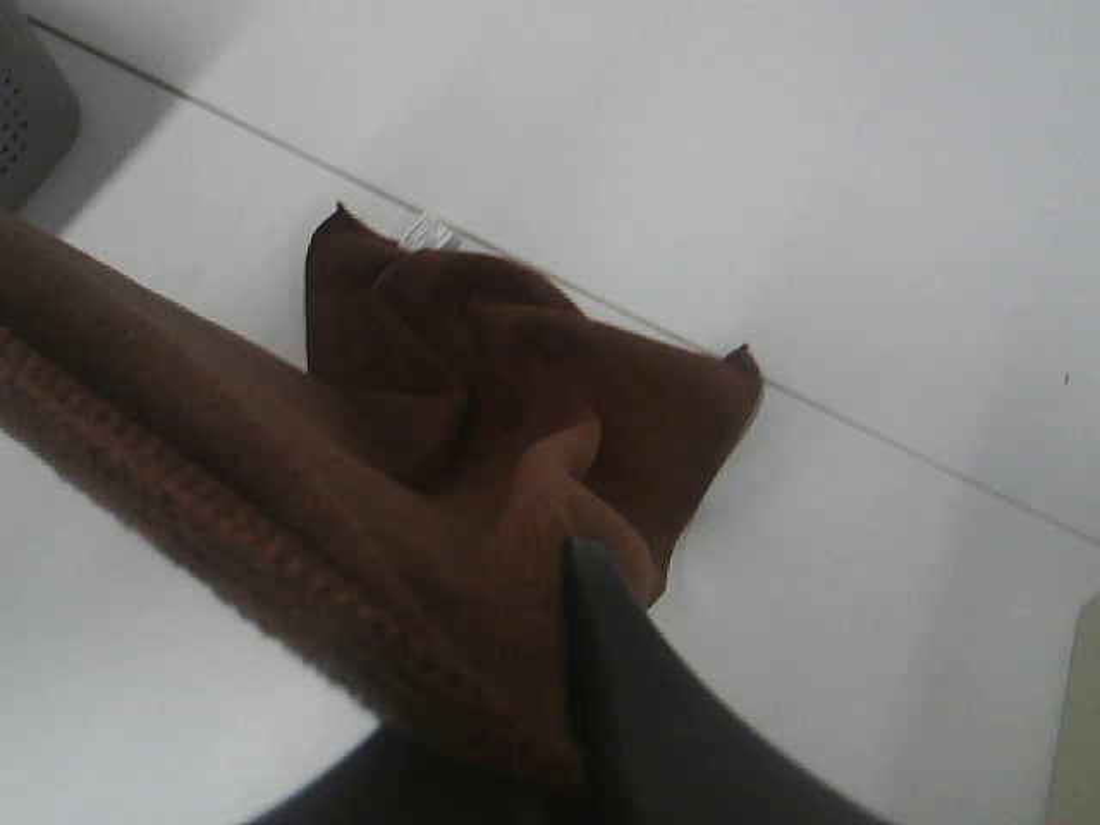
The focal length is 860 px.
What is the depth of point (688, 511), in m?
0.502
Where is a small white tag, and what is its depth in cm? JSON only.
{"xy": [430, 232], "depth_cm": 57.4}
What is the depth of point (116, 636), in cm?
48.1
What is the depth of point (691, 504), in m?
0.502
